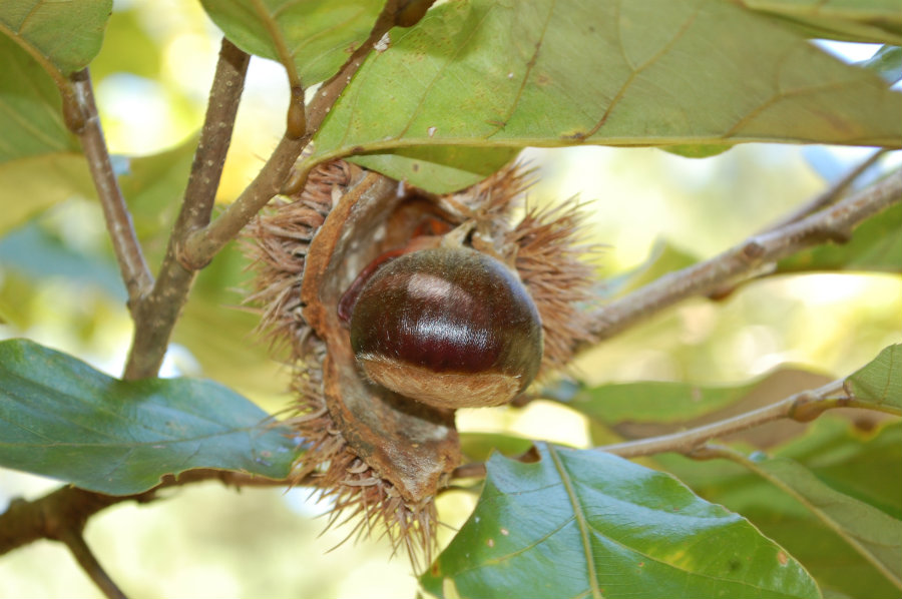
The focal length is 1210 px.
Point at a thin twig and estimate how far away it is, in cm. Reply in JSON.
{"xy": [189, 218], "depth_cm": 14.3}
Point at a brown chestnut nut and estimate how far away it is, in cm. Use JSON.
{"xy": [448, 328], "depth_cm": 13.7}
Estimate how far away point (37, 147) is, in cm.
18.5
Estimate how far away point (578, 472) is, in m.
0.151
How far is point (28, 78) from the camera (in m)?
0.171
